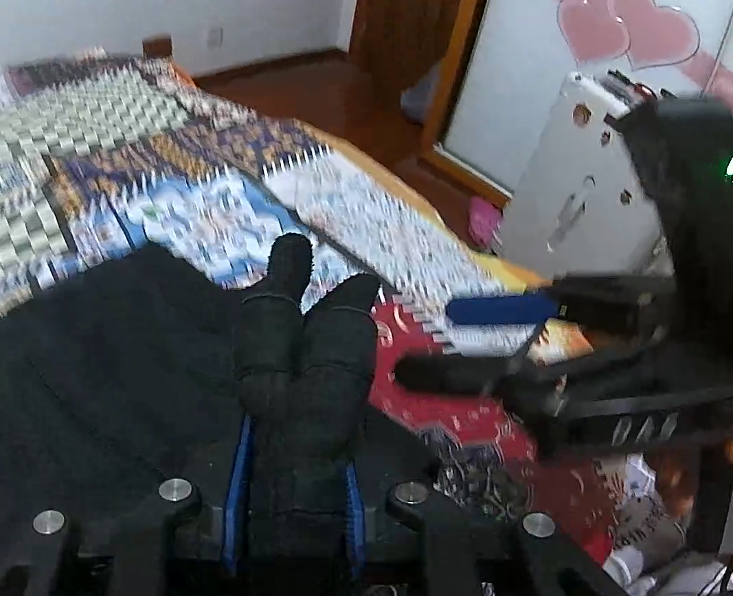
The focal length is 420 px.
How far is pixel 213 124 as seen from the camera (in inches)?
17.34

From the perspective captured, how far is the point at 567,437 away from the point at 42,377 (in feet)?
0.72

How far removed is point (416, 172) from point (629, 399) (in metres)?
1.46

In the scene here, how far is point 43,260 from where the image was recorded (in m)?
0.25

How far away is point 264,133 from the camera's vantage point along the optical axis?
0.42 metres

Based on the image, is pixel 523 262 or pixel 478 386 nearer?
pixel 478 386

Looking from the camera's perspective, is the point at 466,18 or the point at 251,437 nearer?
the point at 251,437

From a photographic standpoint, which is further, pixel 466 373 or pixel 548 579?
pixel 466 373

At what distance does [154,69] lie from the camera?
1.667 feet

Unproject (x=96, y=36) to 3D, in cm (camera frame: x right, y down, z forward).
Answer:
(-92.3, -96.6, 107.6)

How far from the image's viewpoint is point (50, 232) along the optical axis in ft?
0.89

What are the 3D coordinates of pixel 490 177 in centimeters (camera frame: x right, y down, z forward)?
(43.5, -41.1, 137.7)

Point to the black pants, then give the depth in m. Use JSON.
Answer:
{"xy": [56, 399], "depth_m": 0.153}

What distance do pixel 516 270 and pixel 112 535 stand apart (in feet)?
1.30

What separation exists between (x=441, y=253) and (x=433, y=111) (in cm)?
115.2

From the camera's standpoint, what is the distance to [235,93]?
166.4cm

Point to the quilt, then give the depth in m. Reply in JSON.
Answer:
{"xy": [132, 166], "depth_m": 0.361}

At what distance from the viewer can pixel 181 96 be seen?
18.28 inches

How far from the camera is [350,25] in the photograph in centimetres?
197.3
